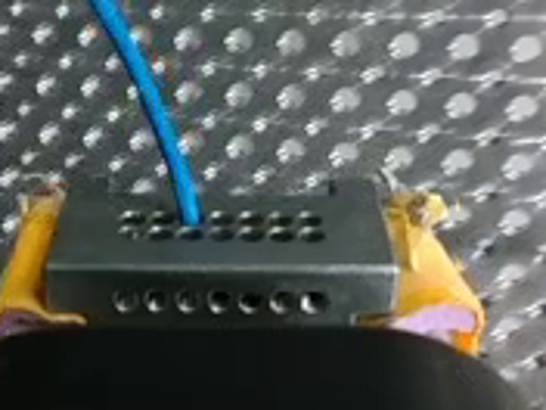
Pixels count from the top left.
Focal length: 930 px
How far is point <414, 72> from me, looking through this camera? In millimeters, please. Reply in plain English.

326 mm from the camera.

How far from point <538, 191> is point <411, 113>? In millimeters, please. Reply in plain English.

Close to 51 mm.

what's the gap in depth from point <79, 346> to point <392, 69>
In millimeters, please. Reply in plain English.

That's about 242 mm.

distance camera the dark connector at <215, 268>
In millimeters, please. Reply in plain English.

Depth: 111 mm.

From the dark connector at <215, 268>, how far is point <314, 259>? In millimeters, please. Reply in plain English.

Looks like 12 mm.

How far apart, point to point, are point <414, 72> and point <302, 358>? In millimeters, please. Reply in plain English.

Straight line: 252 mm.

